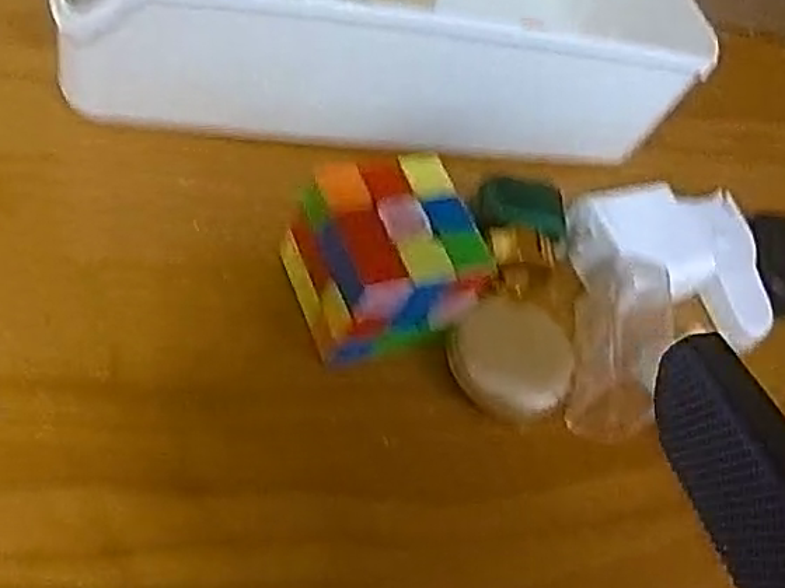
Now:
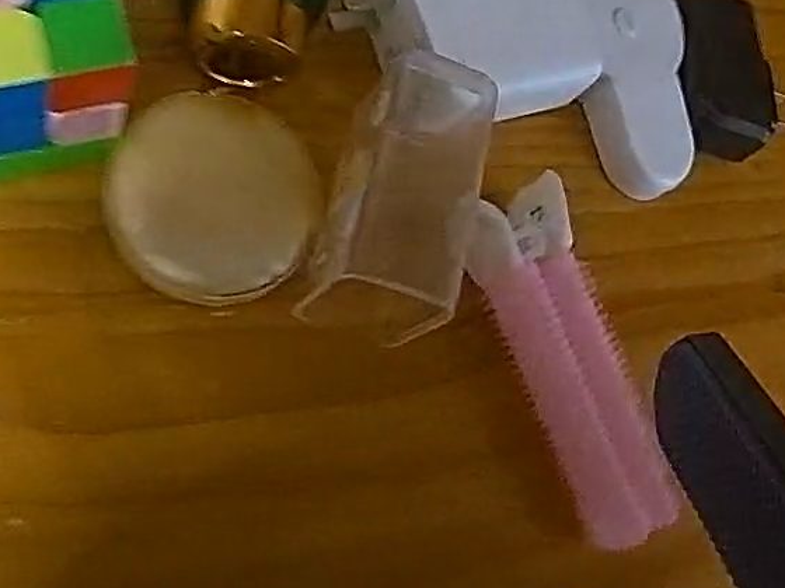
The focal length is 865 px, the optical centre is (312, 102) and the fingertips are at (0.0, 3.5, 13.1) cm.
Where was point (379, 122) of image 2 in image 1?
[612, 303]
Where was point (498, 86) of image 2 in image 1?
[671, 277]
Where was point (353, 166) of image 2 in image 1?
[592, 332]
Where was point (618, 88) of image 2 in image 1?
[723, 279]
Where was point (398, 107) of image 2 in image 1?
[622, 293]
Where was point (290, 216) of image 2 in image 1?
[559, 364]
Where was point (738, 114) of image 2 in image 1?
out of view
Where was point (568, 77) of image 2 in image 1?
[695, 274]
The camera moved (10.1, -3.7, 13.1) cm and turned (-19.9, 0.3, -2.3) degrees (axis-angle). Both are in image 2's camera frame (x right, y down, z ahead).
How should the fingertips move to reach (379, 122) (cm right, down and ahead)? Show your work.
Same point in image 1: (612, 303)
Lens distortion: too large to triangulate
Depth by eye ≈ 20.4 cm
Right of the camera = (x - centre x) * depth / focal length = (379 - 312) * 20.4 / 865 = 1.6 cm
Down from the camera = (y - centre y) * depth / focal length = (122 - 102) * 20.4 / 865 = 0.5 cm
Offset = (right, down, depth) - fingertips = (1.6, 0.5, 20.4) - (0.0, 3.5, 13.1) = (1.6, -3.0, 7.3) cm
Between the fingers? no
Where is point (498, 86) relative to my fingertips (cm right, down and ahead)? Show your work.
Same point in image 1: (671, 277)
Lens distortion: too large to triangulate
Depth by eye ≈ 23.3 cm
Right of the camera = (x - centre x) * depth / focal length = (498 - 312) * 23.3 / 865 = 5.0 cm
Down from the camera = (y - centre y) * depth / focal length = (86 - 102) * 23.3 / 865 = -0.4 cm
Offset = (right, down, depth) - fingertips = (5.0, -0.4, 23.3) - (0.0, 3.5, 13.1) = (5.0, -3.9, 10.2) cm
Between the fingers? no
